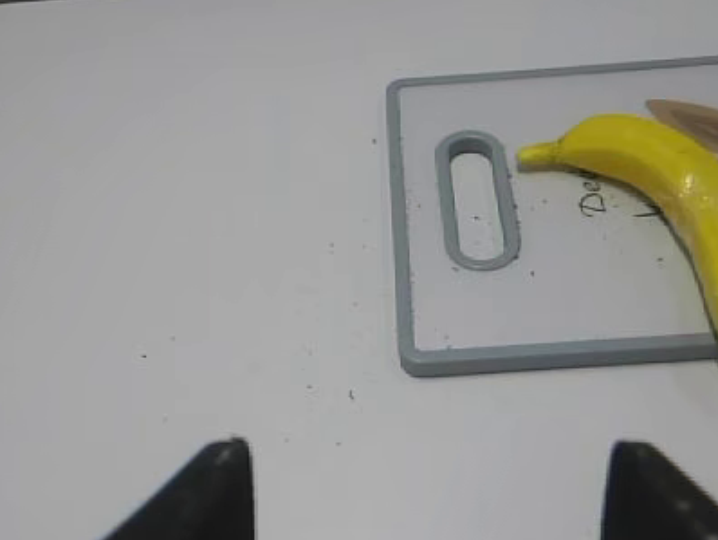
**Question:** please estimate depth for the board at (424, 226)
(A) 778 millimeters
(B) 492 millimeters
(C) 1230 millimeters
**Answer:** (B)

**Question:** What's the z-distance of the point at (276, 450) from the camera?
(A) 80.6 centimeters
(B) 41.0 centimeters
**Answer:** (B)

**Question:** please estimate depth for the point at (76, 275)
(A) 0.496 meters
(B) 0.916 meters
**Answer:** (A)

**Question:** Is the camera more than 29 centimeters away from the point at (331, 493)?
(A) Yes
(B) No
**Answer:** (A)

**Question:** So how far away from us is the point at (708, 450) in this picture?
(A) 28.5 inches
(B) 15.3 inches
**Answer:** (B)

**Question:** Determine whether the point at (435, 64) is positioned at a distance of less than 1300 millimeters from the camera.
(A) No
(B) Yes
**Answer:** (B)

